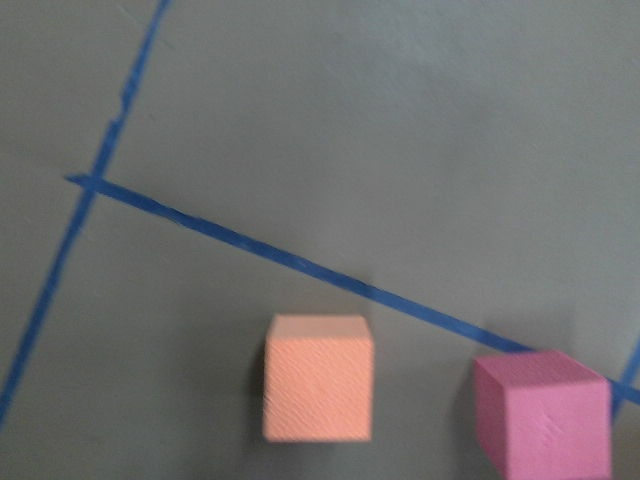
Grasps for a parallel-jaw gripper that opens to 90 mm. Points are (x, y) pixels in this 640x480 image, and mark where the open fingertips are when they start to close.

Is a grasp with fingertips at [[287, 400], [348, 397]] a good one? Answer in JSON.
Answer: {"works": false, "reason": "too_narrow"}

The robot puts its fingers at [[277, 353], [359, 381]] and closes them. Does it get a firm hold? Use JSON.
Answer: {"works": false, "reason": "too_narrow"}

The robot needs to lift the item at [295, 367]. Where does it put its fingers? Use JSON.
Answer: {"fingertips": [[254, 370], [381, 371]]}

